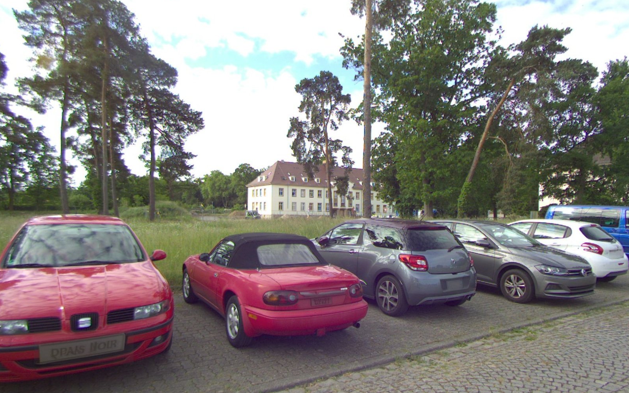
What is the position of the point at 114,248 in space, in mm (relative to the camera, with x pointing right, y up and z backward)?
(-2862, -713, -5459)

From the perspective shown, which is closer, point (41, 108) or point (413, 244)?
point (413, 244)

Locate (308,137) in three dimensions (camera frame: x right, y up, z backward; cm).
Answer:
(-84, 846, -5838)

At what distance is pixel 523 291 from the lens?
7.05 meters

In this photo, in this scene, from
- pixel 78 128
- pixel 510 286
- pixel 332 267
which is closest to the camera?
pixel 332 267

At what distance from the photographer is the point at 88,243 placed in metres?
5.98

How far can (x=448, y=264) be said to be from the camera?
6.01 meters

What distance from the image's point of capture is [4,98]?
42915mm

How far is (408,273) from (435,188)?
39.8 metres

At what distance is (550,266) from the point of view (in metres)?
7.05

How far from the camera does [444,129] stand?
47.5m

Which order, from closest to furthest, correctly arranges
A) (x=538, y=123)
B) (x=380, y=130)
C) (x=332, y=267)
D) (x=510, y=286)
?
(x=332, y=267)
(x=510, y=286)
(x=538, y=123)
(x=380, y=130)

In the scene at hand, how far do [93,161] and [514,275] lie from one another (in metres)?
55.3

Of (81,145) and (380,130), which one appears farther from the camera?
(380,130)

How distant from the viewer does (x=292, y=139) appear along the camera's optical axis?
183 feet

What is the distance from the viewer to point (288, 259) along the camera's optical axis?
5.30m

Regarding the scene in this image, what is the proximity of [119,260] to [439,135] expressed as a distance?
45368mm

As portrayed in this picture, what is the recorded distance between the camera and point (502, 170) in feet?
137

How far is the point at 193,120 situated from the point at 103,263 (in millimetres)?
43456

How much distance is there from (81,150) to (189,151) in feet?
48.4

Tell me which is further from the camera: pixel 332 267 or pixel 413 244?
pixel 413 244

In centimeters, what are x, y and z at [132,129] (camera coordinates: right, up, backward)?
(-1947, 683, -4142)

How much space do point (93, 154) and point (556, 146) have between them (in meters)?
56.6
